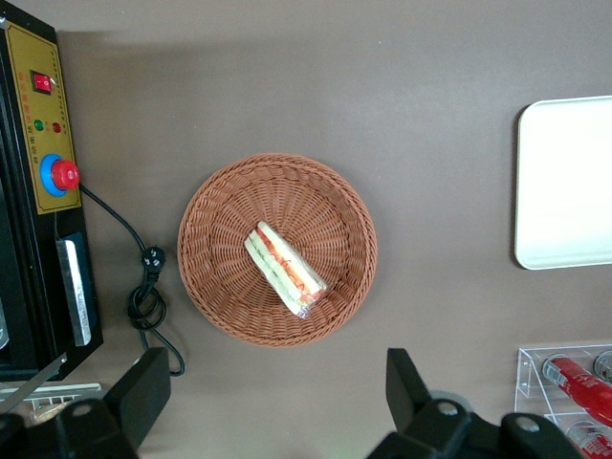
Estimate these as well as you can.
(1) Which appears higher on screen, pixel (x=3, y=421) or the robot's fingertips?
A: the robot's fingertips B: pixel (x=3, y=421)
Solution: A
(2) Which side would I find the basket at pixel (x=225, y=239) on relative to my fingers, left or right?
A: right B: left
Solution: B
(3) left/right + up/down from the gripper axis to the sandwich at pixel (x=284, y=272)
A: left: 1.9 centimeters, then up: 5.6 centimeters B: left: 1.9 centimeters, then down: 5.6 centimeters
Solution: B
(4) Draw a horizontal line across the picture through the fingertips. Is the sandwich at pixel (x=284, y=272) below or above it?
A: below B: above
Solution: B
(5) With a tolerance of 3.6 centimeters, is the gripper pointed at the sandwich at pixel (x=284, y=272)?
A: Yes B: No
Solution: B
